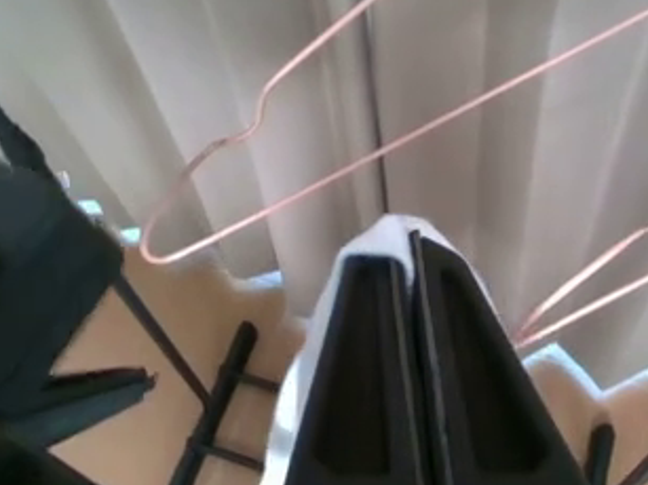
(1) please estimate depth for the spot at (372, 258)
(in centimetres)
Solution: Approximately 12.2 cm.
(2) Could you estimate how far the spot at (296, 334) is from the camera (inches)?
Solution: Close to 59.5 in.
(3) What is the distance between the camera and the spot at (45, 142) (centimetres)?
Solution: It's roughly 134.2 cm from the lens.
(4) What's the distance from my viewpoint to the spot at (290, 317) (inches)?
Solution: Estimated at 60.6 in.
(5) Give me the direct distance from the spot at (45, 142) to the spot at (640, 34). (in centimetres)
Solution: approx 106.4 cm
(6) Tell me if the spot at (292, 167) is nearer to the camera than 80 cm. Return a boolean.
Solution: False
